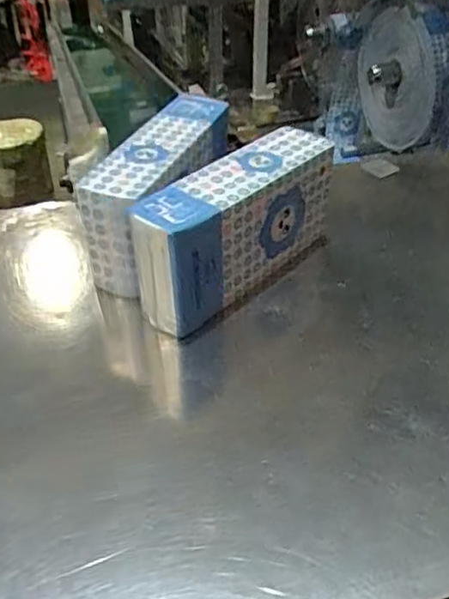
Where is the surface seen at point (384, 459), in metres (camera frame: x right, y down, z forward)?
(0.169, 0.169, 0.651)

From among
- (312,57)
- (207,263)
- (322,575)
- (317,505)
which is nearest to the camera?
(322,575)

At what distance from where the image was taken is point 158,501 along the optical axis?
61.4cm

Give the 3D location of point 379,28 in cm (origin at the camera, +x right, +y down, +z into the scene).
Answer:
(51.8, -90.8, 210.0)

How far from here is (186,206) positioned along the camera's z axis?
760 millimetres

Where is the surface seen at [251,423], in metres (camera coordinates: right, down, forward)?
(0.030, 0.139, 0.697)

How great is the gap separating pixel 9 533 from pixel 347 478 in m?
0.34

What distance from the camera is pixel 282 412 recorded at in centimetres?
70.6

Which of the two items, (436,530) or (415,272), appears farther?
(415,272)

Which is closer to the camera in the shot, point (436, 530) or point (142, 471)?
point (436, 530)

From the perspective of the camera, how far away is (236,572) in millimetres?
556

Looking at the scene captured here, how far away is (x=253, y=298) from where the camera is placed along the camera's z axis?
2.894 ft

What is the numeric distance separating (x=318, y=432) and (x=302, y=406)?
3.9 cm

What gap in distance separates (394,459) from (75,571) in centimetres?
33.6

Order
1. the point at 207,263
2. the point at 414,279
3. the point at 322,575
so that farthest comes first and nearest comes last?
the point at 414,279 → the point at 207,263 → the point at 322,575

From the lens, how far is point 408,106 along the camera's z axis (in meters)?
2.19

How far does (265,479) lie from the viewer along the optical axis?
0.64m

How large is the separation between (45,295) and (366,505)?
607 millimetres

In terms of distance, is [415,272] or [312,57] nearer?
[415,272]

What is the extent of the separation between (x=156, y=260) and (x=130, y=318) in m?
0.16

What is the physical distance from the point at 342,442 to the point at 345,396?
71 mm

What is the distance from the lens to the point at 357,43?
2.29 metres

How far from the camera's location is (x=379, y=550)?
57.0cm
